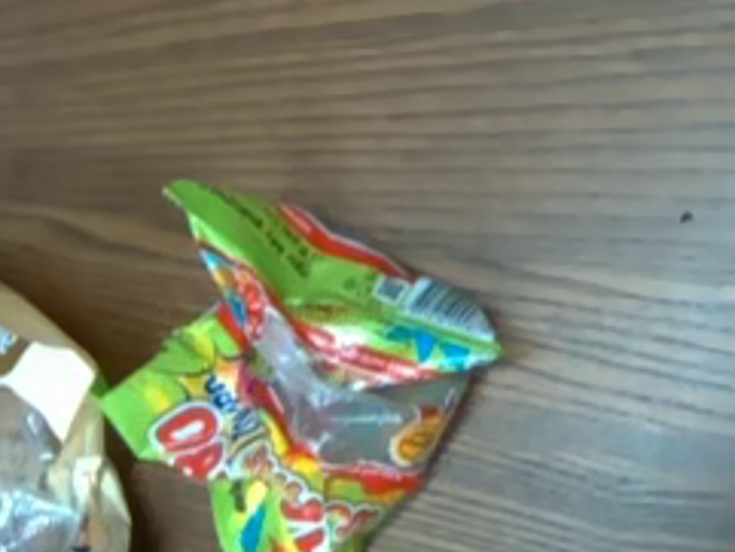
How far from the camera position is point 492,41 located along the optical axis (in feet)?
1.280

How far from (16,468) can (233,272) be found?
0.429 ft

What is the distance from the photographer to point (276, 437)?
0.358m

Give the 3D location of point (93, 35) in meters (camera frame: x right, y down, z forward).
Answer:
(-0.124, -0.111, 0.472)

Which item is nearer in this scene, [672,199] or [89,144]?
[672,199]

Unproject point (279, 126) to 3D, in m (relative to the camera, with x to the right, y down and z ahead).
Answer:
(-0.036, -0.064, 0.426)

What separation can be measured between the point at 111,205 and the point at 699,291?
261 millimetres

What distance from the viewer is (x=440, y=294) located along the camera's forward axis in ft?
1.194

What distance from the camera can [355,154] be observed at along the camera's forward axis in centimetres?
41.0

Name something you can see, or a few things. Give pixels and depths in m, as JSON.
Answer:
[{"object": "candy bag", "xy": [300, 401], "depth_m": 0.353}]

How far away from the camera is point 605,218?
364 mm

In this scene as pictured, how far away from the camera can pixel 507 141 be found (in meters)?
0.383

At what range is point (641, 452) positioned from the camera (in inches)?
13.79

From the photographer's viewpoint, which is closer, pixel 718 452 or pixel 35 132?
pixel 718 452

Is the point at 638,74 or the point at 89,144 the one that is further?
the point at 89,144

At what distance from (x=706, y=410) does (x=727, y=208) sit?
0.073 metres

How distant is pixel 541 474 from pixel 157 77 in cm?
24.4

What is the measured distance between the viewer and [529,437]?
0.369m
